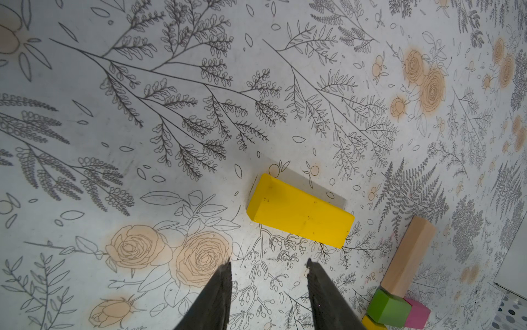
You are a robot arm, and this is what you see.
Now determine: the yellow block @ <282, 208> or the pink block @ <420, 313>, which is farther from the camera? The pink block lies farther out.
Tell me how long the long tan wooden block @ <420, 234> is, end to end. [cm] Looks like 8.8 centimeters.
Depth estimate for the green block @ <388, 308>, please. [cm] Looks like 20.9 centimeters.
